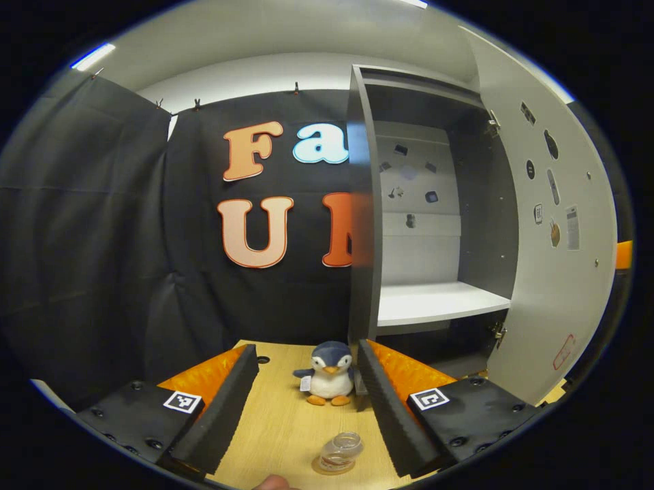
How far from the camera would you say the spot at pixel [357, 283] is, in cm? 57 centimetres.
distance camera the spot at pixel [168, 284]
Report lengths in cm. I'd estimate 75 centimetres.
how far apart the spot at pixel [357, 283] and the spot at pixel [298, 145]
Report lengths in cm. I get 67 centimetres.
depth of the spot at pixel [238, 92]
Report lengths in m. 0.80 metres, roughly.
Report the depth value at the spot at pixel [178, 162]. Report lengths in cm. The camera is 78 centimetres from the spot at pixel [178, 162].
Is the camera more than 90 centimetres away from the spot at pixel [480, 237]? no
